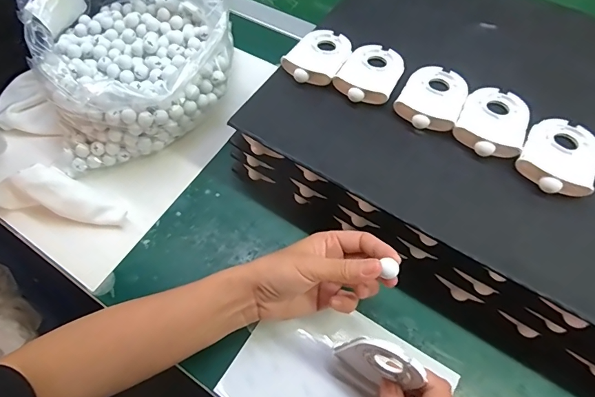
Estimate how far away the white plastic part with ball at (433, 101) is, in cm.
40.1
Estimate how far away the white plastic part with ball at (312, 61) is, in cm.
43.6
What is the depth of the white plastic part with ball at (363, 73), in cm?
42.1
